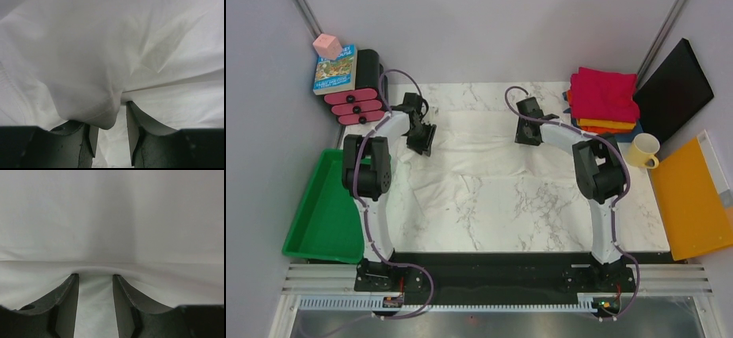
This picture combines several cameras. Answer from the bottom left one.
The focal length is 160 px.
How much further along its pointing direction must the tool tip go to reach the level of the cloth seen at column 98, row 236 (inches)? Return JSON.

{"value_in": 0.9}

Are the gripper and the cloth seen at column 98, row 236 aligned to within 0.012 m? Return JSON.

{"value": false}

